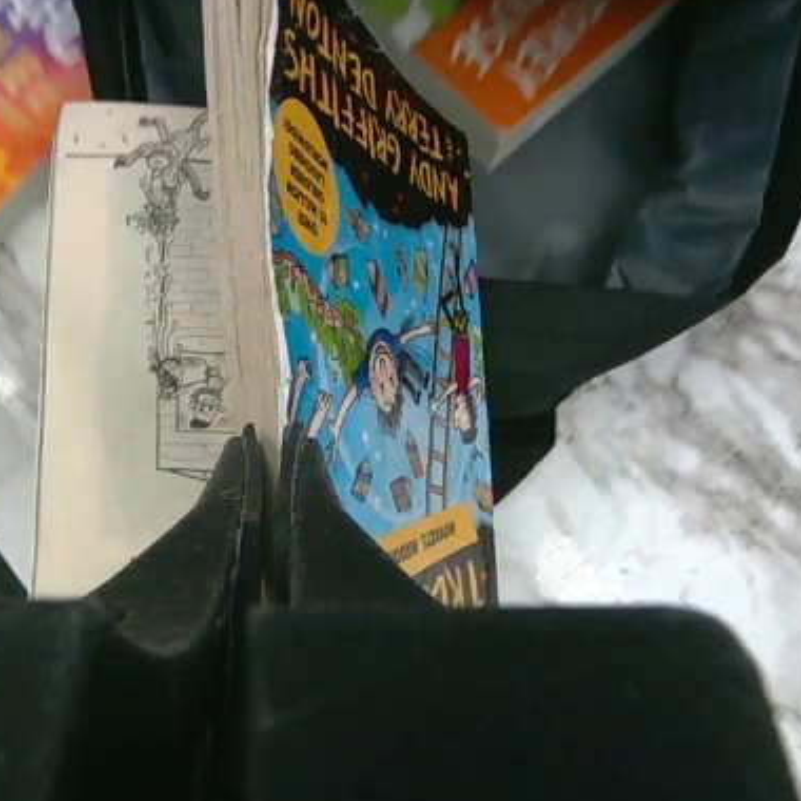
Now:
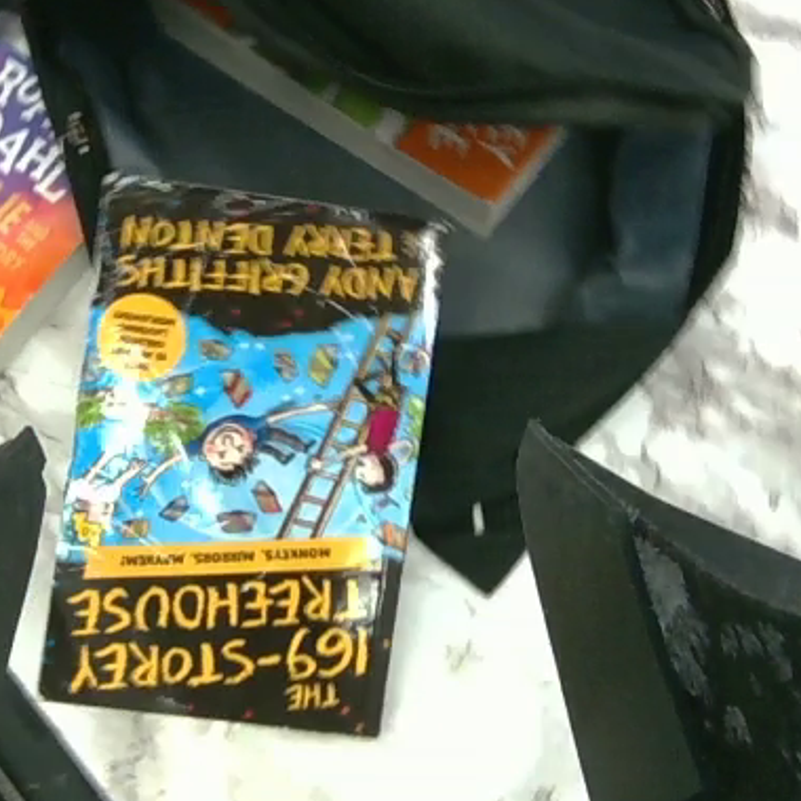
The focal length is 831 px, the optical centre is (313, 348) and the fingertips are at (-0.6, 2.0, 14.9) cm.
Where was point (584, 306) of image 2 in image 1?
[643, 222]
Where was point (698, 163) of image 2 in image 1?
[784, 66]
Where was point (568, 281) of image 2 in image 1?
[625, 196]
